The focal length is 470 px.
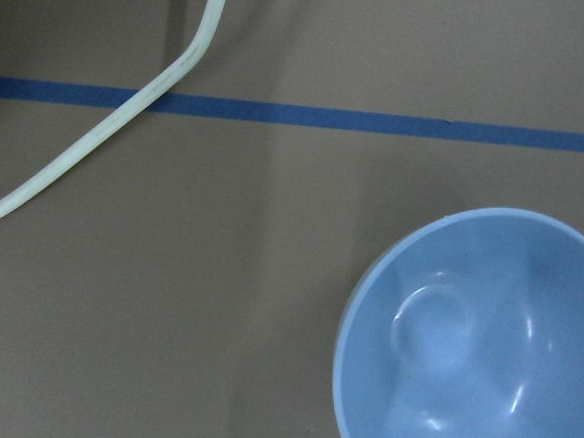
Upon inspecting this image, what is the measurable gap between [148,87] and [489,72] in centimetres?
17.7

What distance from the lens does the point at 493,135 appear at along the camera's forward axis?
0.829ft

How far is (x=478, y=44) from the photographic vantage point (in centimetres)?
24.9

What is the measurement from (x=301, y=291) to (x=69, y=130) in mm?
139

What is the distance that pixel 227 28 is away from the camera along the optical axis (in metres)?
0.233

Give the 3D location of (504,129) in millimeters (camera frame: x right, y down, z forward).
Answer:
(116, -49, 253)

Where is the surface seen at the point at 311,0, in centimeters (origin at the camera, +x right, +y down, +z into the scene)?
(1.0, -11.2, 23.8)

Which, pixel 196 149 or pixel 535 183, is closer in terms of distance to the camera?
pixel 196 149

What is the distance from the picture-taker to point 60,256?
0.749ft

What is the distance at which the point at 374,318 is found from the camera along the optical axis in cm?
22.2

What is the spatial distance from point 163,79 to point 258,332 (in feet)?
0.432

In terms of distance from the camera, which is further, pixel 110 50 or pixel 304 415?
pixel 304 415

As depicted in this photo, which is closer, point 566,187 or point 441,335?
point 441,335

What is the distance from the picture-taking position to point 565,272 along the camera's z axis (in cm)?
21.2

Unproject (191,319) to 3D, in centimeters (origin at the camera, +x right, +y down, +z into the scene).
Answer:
(-5.1, 5.1, 23.7)

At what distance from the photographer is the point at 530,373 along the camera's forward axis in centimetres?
22.8

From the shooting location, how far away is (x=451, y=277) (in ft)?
0.752

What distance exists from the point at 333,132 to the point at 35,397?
198 millimetres

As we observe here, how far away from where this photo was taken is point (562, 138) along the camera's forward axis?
0.257 m

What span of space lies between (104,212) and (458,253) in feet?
0.564

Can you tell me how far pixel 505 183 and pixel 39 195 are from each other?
0.787 feet
